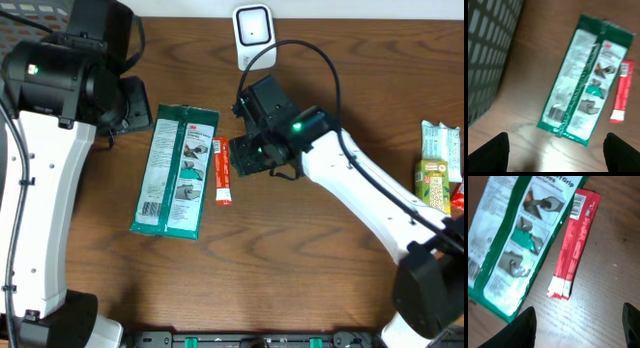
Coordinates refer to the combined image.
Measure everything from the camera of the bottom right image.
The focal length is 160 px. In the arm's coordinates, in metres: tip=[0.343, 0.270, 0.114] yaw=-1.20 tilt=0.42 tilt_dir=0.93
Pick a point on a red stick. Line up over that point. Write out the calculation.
Red stick: pixel (574, 243)
Where the gripper would land: (597, 279)
Error right in the picture ≈ -0.029 m
Error up in the picture ≈ 0.051 m
Picture right, in the arm's axes = (cos(yaw), sin(yaw)) = (cos(-1.20), sin(-1.20)) = (0.362, -0.932)
Picture up, in the arm's axes = (-sin(yaw), cos(yaw)) = (0.932, 0.362)
Move = error right · picture right + error up · picture up = -0.029 · (0.362, -0.932) + 0.051 · (0.932, 0.362) = (0.037, 0.045) m
Target = tip + move = (0.343, 0.270) + (0.037, 0.045) = (0.380, 0.315) m
Length of the move = √(0.037² + 0.045²) = 0.058 m
Lined up before the move (within 0.02 m)? 0.058 ≥ 0.02, so no
